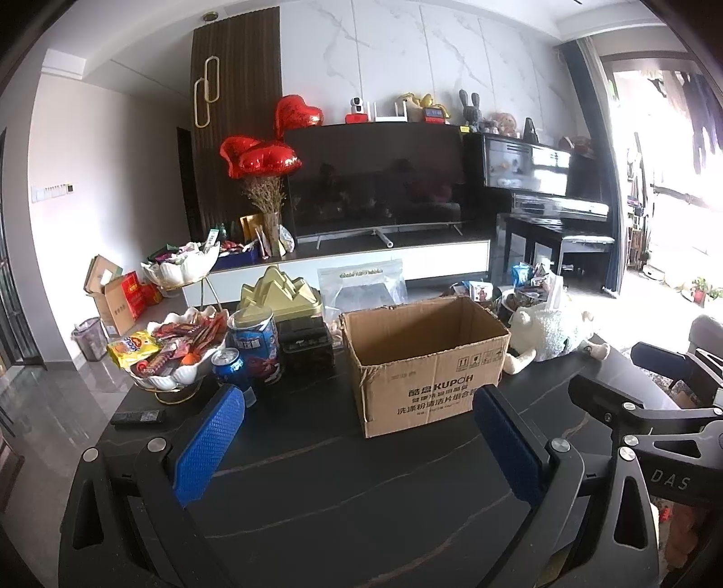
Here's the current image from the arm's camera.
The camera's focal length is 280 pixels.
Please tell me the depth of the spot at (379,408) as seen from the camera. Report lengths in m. 0.374 meters.
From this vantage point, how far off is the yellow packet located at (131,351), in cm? 43.5 centimeters.
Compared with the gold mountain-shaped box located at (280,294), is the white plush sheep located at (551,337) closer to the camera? Yep.
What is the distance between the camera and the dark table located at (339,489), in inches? 12.8 inches.
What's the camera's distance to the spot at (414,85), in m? 1.459 meters.
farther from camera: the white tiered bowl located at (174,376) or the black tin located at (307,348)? The black tin.
